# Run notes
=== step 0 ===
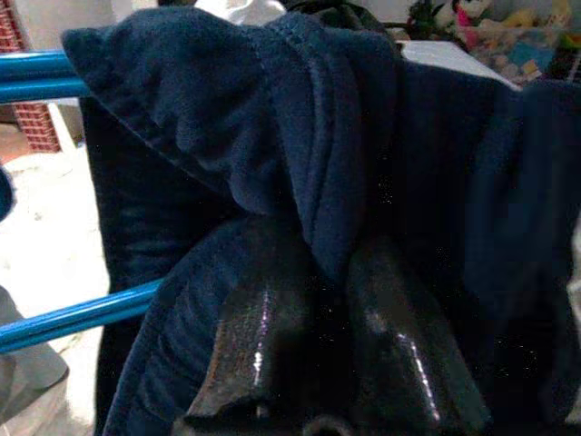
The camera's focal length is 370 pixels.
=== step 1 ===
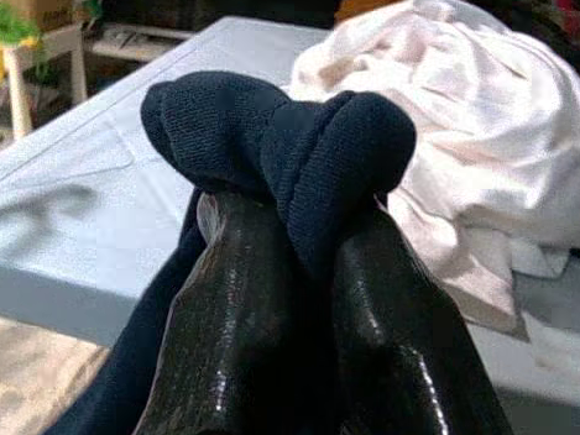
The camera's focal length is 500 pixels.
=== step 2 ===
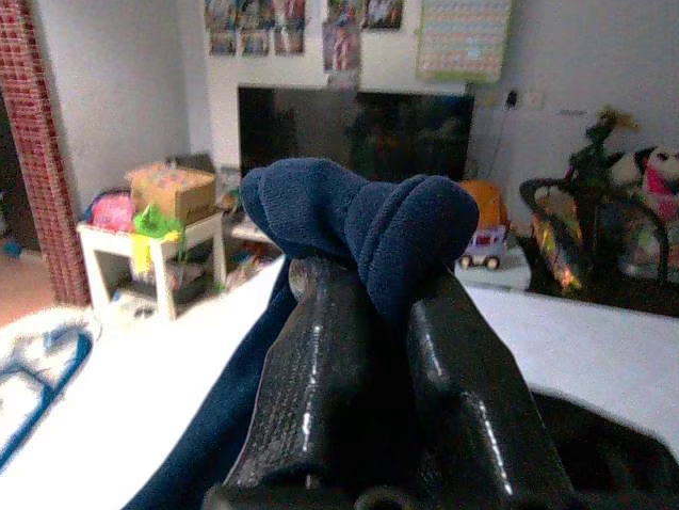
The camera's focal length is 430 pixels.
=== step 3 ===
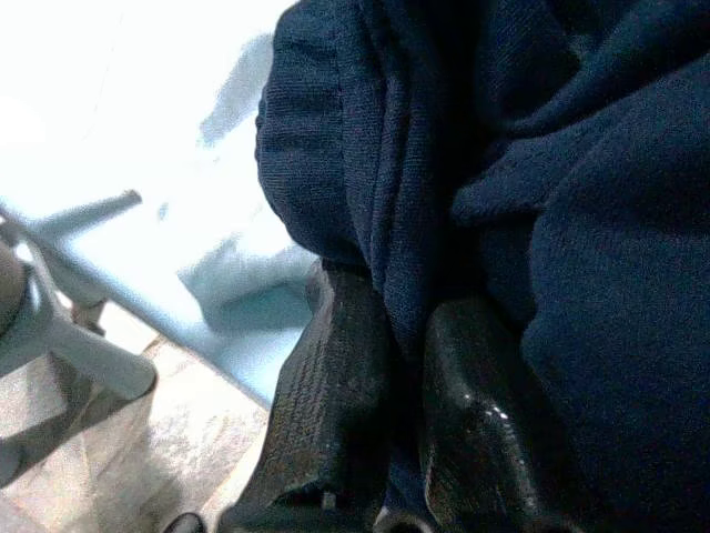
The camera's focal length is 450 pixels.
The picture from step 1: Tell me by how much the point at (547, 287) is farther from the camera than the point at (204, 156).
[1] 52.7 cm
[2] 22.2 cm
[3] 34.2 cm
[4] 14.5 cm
2
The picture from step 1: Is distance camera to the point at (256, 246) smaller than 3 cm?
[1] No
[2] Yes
1
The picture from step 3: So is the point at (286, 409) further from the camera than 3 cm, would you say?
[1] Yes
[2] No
1
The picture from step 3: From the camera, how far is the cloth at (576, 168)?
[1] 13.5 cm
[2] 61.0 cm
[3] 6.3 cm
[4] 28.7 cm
3
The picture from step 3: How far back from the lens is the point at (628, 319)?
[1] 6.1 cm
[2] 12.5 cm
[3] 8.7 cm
1
